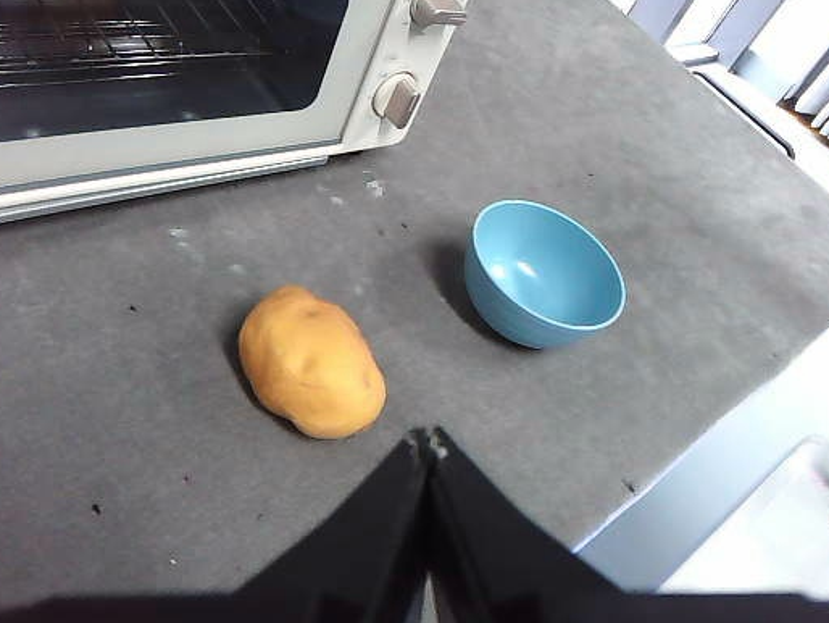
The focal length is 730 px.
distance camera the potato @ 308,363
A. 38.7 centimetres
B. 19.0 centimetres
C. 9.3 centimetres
A.

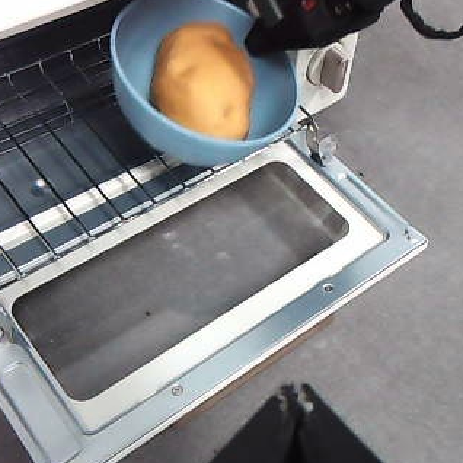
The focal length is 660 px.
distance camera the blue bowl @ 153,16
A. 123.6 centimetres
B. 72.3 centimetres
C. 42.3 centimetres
C.

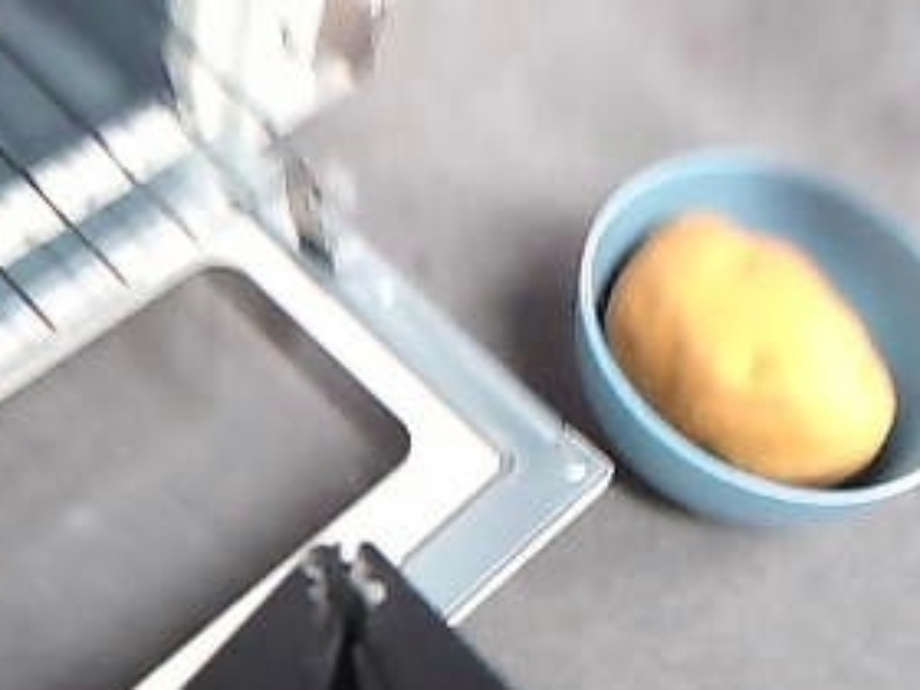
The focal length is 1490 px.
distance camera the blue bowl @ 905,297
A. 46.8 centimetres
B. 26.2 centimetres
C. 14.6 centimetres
A.

